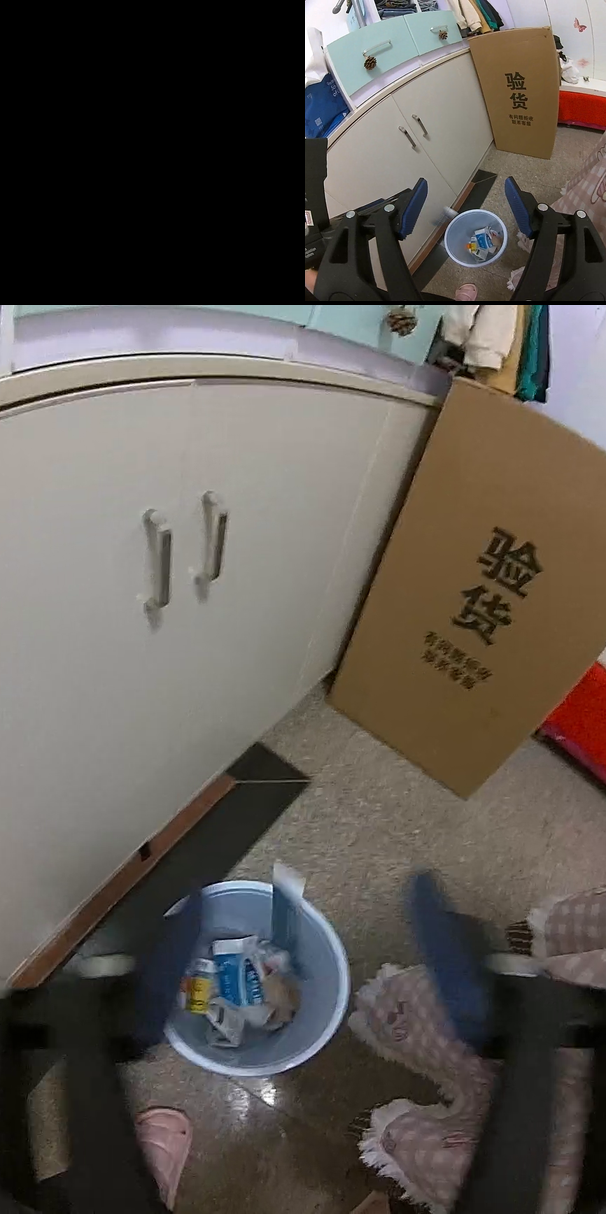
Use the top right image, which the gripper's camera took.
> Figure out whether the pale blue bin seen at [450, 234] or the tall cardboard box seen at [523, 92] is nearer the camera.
Between the tall cardboard box seen at [523, 92] and the pale blue bin seen at [450, 234], the one more in the foreground is the pale blue bin.
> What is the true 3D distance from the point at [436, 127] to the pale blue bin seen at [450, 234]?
The straight-line distance between the point at [436, 127] and the pale blue bin seen at [450, 234] is 46.4 centimetres.
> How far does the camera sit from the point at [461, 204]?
The point at [461, 204] has a depth from the camera of 86.8 centimetres.
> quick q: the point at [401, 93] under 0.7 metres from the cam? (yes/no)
yes
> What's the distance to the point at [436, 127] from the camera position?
Looking through the camera, the point at [436, 127] is about 60.6 centimetres away.
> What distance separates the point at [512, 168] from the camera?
The distance between the lens and the point at [512, 168] is 91.2 centimetres.
